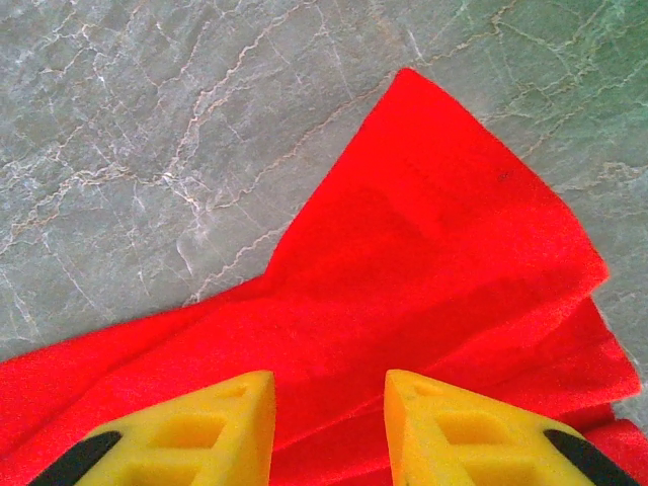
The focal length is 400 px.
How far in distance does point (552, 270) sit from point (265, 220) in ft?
0.296

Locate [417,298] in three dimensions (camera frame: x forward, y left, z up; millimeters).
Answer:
(118, -27, -17)

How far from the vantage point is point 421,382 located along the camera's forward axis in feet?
0.270

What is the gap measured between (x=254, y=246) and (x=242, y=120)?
0.043 metres

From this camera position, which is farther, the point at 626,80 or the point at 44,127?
the point at 44,127

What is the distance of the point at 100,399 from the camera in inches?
5.13

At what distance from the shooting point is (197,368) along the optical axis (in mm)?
125

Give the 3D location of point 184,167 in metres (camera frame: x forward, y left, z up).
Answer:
(0.137, 0.050, 0.025)

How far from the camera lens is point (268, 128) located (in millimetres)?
133

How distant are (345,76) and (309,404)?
106 millimetres

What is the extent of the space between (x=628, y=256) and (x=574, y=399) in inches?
1.88

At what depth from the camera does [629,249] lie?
0.406ft

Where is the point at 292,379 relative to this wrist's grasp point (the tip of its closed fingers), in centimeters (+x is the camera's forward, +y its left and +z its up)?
(3.1, 1.2, -0.9)

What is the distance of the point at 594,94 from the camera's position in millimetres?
122

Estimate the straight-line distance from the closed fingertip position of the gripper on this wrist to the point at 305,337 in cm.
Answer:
3.0

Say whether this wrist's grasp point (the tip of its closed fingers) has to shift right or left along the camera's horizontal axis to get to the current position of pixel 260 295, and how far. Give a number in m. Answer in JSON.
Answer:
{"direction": "left", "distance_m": 0.022}

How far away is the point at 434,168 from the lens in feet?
0.384

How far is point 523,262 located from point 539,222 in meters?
0.012

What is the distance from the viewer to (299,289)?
0.402 feet

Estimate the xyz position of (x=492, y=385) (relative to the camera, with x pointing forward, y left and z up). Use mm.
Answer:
(119, -50, -44)

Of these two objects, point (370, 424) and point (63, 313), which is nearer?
point (370, 424)

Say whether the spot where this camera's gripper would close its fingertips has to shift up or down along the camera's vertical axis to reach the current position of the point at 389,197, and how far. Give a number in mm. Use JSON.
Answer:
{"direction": "up", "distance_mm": 48}

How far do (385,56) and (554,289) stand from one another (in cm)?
8.9

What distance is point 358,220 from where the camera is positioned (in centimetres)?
12.1
